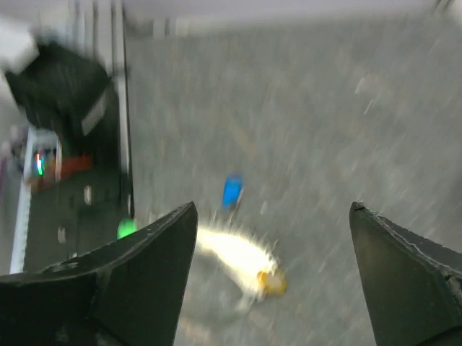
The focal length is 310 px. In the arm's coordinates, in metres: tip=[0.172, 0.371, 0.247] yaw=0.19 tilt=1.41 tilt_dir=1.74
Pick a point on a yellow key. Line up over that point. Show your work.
Yellow key: pixel (271, 283)
Where the gripper would land: (250, 292)
Offset right in the image ≈ 0.025 m
Offset up in the image ≈ 0.010 m
Image right, in the arm's axes = (cos(yaw), sin(yaw)) = (cos(0.19), sin(0.19)) = (0.982, 0.189)
Image up, in the arm's axes = (-sin(yaw), cos(yaw)) = (-0.189, 0.982)
Move = offset right · image right + offset up · image up = 0.025 · (0.982, 0.189) + 0.010 · (-0.189, 0.982) = (0.023, 0.015) m
Target = tip + move = (0.172, 0.371) + (0.023, 0.015) = (0.195, 0.386) m
Distance to move = √(0.023² + 0.015²) = 0.027 m
Already lined up (within 0.02 m)? 0.027 ≥ 0.02, so no
